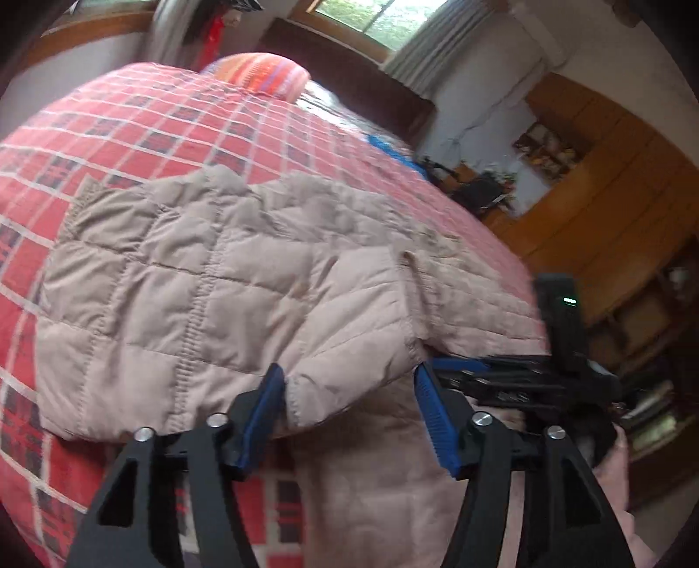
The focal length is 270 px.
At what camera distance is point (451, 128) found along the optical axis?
2.228 meters

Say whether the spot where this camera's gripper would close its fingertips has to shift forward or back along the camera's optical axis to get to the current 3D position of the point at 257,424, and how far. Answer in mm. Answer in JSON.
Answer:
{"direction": "back", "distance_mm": 55}

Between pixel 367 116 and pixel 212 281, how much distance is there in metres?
2.538

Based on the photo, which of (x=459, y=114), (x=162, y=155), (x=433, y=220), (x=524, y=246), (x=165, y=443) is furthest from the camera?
(x=459, y=114)

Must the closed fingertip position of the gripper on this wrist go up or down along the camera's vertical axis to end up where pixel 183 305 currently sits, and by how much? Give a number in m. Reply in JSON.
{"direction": "up", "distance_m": 0.031}

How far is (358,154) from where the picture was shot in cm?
45.6

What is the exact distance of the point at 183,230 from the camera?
0.493 ft

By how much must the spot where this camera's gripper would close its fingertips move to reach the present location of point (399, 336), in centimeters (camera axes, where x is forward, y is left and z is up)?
(0.1, -2.5, 1.6)

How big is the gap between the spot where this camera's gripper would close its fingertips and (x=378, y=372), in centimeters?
1.7

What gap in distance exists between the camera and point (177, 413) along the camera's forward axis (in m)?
0.098

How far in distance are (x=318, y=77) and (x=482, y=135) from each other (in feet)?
5.868

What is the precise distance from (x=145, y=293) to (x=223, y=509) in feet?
0.424

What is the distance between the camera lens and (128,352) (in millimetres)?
103

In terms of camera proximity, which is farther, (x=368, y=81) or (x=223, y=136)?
(x=368, y=81)

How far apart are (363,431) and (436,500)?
0.090 meters

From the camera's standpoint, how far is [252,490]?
10.6 cm

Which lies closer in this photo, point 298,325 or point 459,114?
point 298,325

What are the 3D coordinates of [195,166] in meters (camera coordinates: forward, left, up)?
(0.206, 0.147, 0.127)

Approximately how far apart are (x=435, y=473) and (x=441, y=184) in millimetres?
2602

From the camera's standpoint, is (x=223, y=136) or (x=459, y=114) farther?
(x=459, y=114)

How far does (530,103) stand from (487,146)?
795 mm

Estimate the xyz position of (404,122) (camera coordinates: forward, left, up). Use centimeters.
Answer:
(211.7, -52.7, 166.3)

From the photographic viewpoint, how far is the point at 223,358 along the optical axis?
0.426ft

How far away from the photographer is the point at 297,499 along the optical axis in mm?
115

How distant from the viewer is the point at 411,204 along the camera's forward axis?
0.449 m

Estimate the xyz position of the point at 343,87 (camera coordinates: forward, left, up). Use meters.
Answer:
(1.812, 0.048, 1.842)

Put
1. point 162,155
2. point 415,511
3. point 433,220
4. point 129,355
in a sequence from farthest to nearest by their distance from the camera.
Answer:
1. point 433,220
2. point 162,155
3. point 415,511
4. point 129,355
